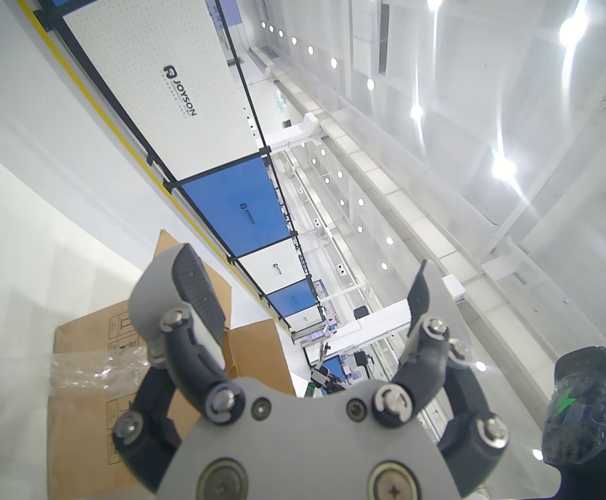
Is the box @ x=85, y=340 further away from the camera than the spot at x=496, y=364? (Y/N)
N
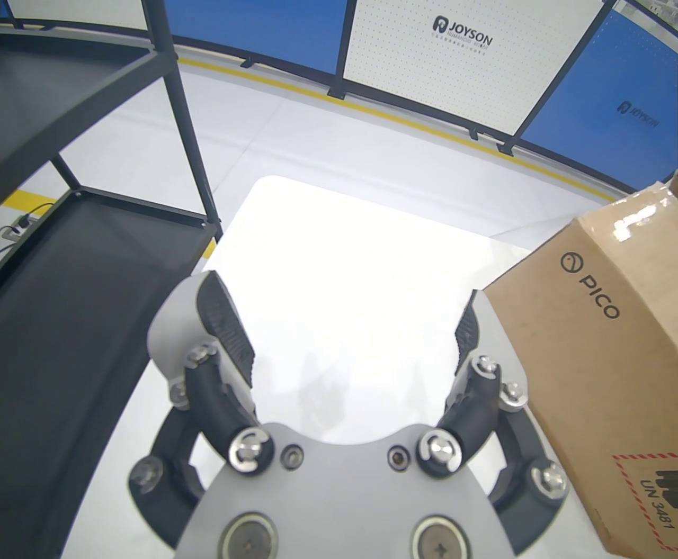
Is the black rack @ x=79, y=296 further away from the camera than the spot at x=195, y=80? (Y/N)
N
